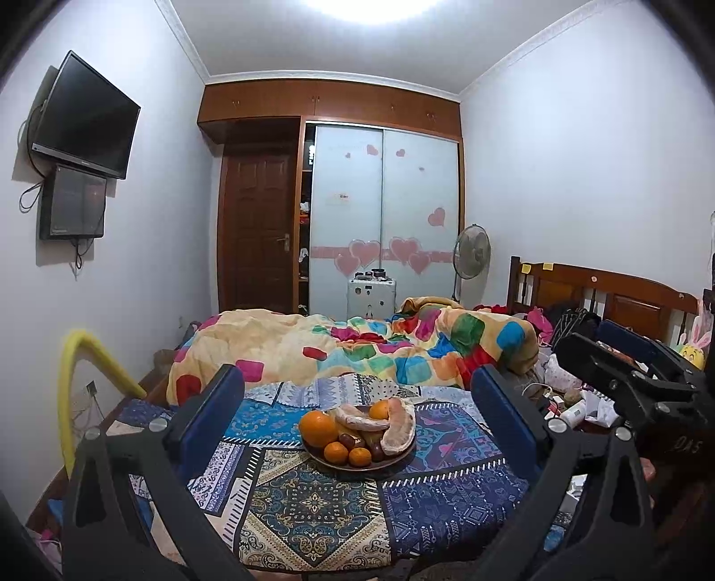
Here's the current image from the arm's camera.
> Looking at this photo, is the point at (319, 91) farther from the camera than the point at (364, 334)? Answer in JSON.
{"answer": true}
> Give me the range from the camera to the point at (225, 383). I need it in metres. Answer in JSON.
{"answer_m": 0.1}
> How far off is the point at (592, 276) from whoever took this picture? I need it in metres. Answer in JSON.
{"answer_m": 1.1}
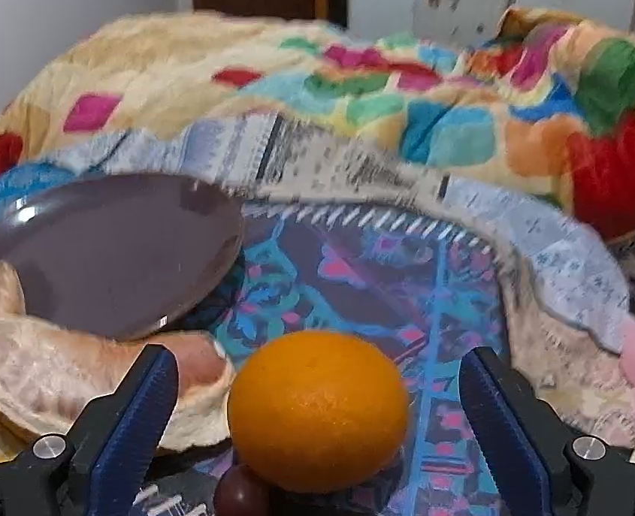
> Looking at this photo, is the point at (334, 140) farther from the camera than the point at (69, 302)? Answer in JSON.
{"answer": true}
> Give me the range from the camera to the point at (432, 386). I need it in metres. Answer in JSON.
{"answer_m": 0.2}
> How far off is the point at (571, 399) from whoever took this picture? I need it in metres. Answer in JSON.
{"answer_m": 0.3}
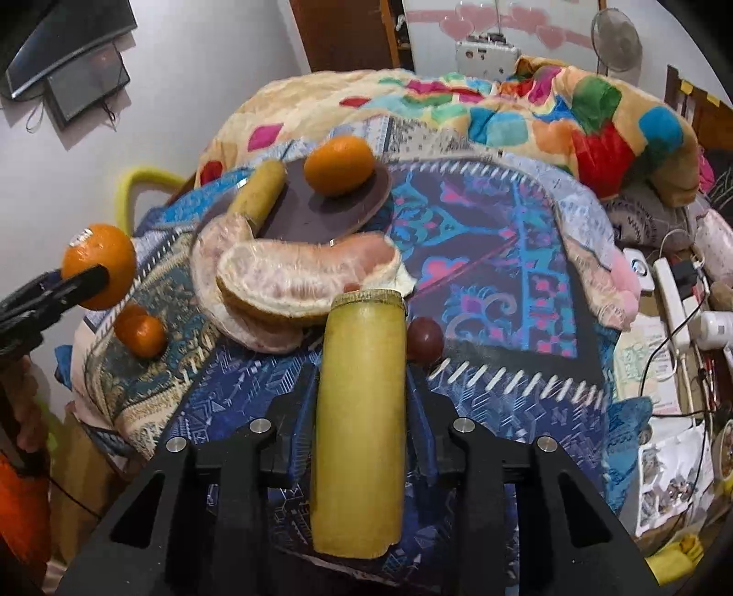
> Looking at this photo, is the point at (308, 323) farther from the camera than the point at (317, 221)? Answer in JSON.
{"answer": false}
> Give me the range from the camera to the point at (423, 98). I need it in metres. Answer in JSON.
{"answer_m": 0.6}
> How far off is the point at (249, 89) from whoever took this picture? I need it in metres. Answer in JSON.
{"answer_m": 1.5}
